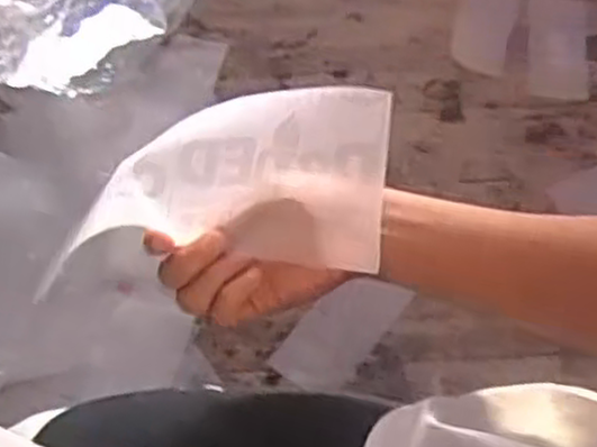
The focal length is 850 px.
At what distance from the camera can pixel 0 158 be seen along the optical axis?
4.238 ft

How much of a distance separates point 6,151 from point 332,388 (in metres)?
0.609

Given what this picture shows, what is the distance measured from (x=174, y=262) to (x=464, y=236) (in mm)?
180

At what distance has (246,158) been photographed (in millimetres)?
517

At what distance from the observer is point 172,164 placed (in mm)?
491

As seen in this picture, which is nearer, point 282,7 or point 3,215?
point 3,215

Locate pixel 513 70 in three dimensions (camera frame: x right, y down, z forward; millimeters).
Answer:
(374, -267, 1467)

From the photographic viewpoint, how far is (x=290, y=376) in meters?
1.200

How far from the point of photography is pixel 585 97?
1.443m

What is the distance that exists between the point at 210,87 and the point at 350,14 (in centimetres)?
28.9

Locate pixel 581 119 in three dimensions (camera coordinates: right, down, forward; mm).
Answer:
(481, -177, 1426)

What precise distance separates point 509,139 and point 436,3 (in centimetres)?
31.7

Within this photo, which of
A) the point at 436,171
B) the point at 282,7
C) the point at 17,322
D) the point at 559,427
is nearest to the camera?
the point at 559,427

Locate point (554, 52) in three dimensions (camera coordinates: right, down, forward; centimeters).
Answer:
(45.6, -30.5, 149.8)

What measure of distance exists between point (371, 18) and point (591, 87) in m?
0.405

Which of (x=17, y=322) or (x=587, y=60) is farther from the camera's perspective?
(x=587, y=60)

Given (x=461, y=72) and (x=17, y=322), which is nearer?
(x=17, y=322)

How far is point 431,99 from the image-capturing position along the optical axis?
146.7 centimetres

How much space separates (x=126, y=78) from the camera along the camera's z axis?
149.7 centimetres

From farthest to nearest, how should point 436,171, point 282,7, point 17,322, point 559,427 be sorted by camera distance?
point 282,7 > point 436,171 > point 17,322 > point 559,427

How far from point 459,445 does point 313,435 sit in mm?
113

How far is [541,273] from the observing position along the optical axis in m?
0.496

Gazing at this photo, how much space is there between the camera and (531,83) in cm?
144.9
